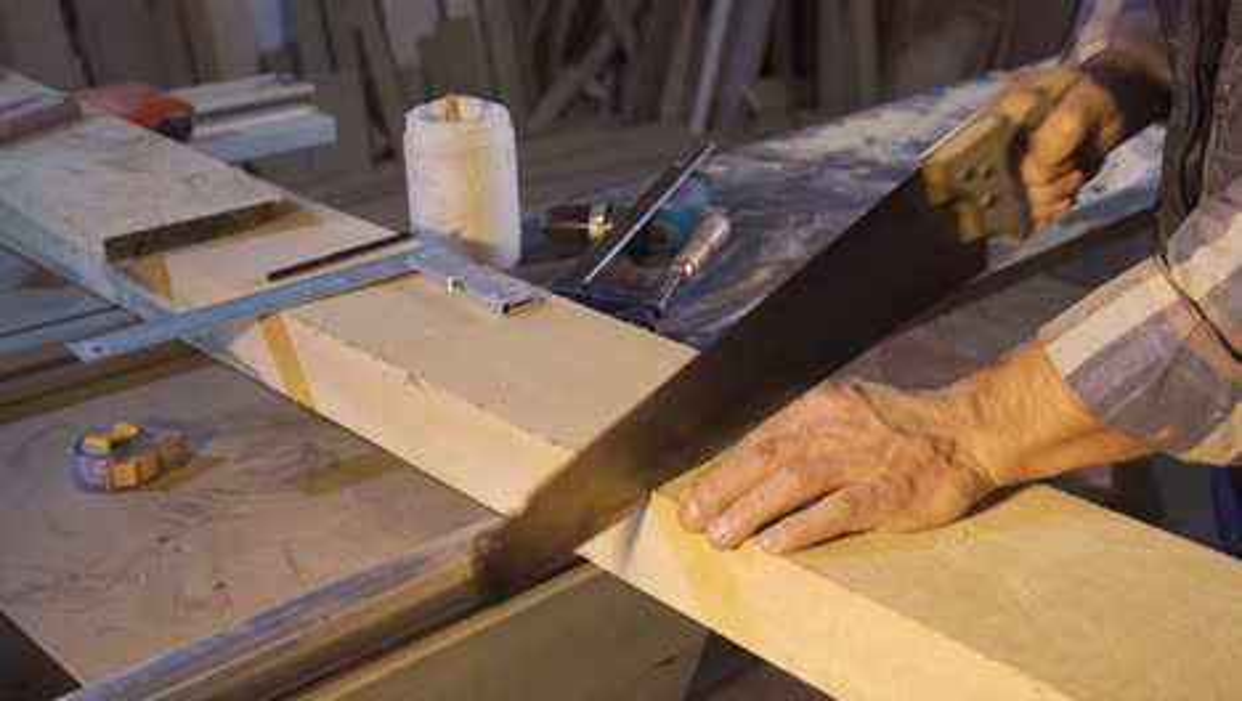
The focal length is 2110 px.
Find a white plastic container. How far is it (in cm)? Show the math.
Pixel: (465, 179)
Endpoints: (444, 102), (492, 266)
Apparent span = √((492 − 444)² + (266 − 102)²) = 171 px
Actual span ≈ 12.2 cm
Distance from the camera = focal length × actual span ÷ apparent span = 2110 × 12.2 ÷ 171 = 150.5 cm
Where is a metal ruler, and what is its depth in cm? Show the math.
Pixel: (327, 285)
Endpoints: (72, 343), (540, 290)
Apparent span = √((540 − 72)² + (343 − 290)²) = 471 px
Actual span ≈ 29.8 cm
Distance from the camera = focal length × actual span ÷ apparent span = 2110 × 29.8 ÷ 471 = 133.5 cm
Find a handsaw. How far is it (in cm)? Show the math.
Pixel: (794, 333)
Endpoints: (486, 582), (1076, 78)
Apparent span = √((1076 − 486)² + (582 − 78)²) = 776 px
Actual span ≈ 42.6 cm
Distance from the camera = focal length × actual span ÷ apparent span = 2110 × 42.6 ÷ 776 = 115.8 cm
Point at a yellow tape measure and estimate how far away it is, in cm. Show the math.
Pixel: (126, 455)
Endpoints: (70, 466), (184, 447)
Apparent span = √((184 − 70)² + (466 − 447)²) = 116 px
Actual span ≈ 7.1 cm
Distance from the camera = focal length × actual span ÷ apparent span = 2110 × 7.1 ÷ 116 = 129.1 cm
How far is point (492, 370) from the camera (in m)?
1.252
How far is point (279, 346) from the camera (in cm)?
133.3
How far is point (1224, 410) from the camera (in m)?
1.122
